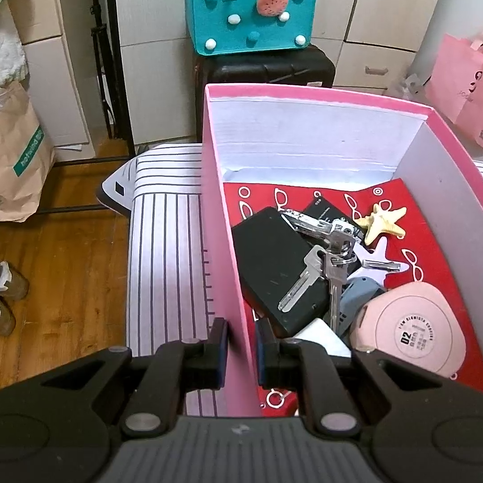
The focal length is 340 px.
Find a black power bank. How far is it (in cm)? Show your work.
Position in the image: (270, 251)
Endpoints: (242, 221), (311, 321)
Size in the image = sqrt((311 - 242)**2 + (321 - 221)**2) = 121 px
Actual size ~ 9.0 cm
Distance = focal length * actual size / size in the image = 340 * 9.0 / 121 = 25.3 cm
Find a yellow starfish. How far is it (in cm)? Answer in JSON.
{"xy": [381, 220], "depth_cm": 27.0}
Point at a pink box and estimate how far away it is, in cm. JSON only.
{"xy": [265, 134], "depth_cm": 26.4}
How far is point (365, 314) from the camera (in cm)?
20.1
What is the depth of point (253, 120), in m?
0.25
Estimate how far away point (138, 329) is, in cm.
23.6
